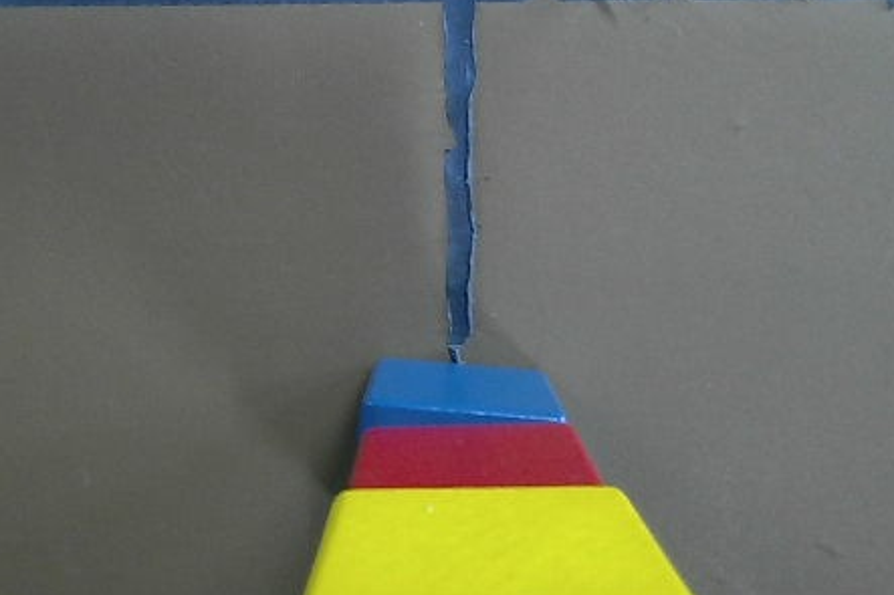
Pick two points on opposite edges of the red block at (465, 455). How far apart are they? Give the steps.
True size ≈ 4.9 cm
Endpoints: (357, 457), (587, 454)
Apparent size = √((587 − 357)² + (457 − 454)²) = 230 px
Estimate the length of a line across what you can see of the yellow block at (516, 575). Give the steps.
True size ≈ 5.4 cm
Endpoints: (311, 575), (677, 575)
Apparent size = 677 − 311 = 366 px
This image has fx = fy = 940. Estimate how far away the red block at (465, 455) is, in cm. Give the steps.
Depth = focal length × true size ÷ apparent size = 940 × 4.9 ÷ 230 = 20.0 cm
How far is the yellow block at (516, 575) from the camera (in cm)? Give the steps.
Depth = focal length × true size ÷ apparent size = 940 × 5.4 ÷ 366 = 13.9 cm
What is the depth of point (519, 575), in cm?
13.9
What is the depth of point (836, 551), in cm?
27.8
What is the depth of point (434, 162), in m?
0.28
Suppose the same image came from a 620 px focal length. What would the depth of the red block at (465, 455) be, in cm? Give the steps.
Depth = focal length × true size ÷ apparent size = 620 × 4.9 ÷ 230 = 13.2 cm
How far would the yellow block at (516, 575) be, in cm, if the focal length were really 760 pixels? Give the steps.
Depth = focal length × true size ÷ apparent size = 760 × 5.4 ÷ 366 = 11.2 cm
